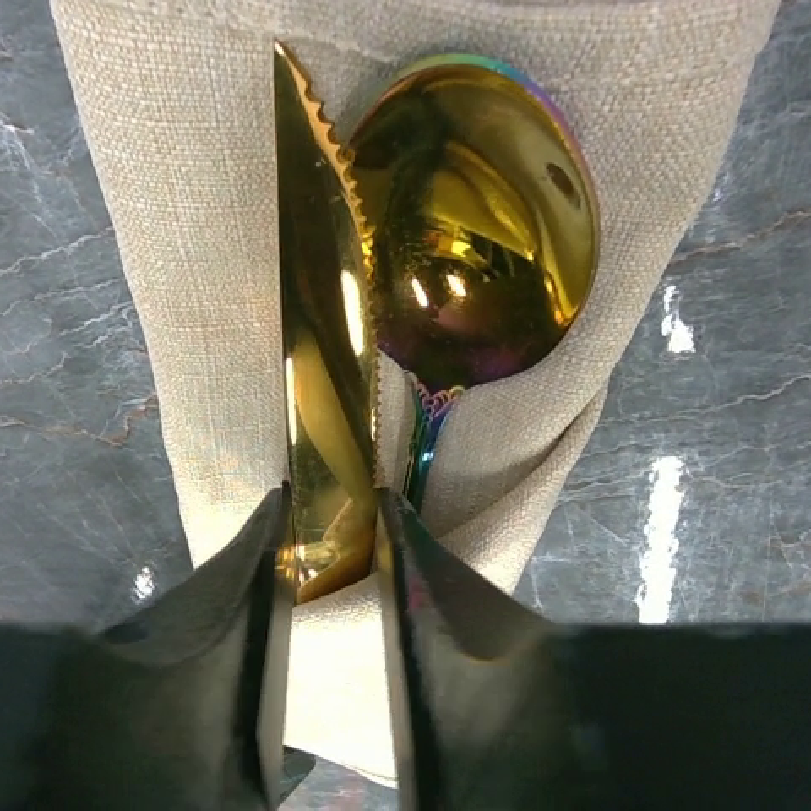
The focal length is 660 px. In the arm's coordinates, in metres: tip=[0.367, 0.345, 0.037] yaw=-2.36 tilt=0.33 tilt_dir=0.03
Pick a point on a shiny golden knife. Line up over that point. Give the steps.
Shiny golden knife: at (332, 347)
Going straight down, the gripper lands at: (336, 499)
Gap right in the picture ~ 0.003 m
Gap up in the picture ~ 0.047 m
Picture right, in the arm's axes = (cos(yaw), sin(yaw)) = (cos(-2.36), sin(-2.36)) = (-0.710, -0.704)
Picture up, in the arm's axes = (-sin(yaw), cos(yaw)) = (0.704, -0.710)
Move = gap right * picture right + gap up * picture up = 0.003 * (-0.710, -0.704) + 0.047 * (0.704, -0.710) = (0.031, -0.035) m
New position = tip + move = (0.367, 0.345) + (0.031, -0.035) = (0.398, 0.310) m
Distance to move = sqrt(0.031**2 + (-0.035)**2) = 0.047 m
Lined up before moving (within 0.02 m)? 0.047 >= 0.02, so no
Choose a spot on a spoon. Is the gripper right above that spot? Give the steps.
Spoon: at (473, 185)
Going straight down, the gripper lands at: (336, 499)
Gap right in the picture ~ 0.023 m
Gap up in the picture ~ 0.074 m
Picture right, in the arm's axes = (cos(yaw), sin(yaw)) = (cos(-2.36), sin(-2.36)) = (-0.710, -0.704)
Picture up, in the arm's axes = (-sin(yaw), cos(yaw)) = (0.704, -0.710)
Move = gap right * picture right + gap up * picture up = 0.023 * (-0.710, -0.704) + 0.074 * (0.704, -0.710) = (0.036, -0.069) m
New position = tip + move = (0.367, 0.345) + (0.036, -0.069) = (0.403, 0.276) m
Distance to move = sqrt(0.036**2 + (-0.069)**2) = 0.078 m
Lined up (within 0.02 m)? 0.078 >= 0.02, so no
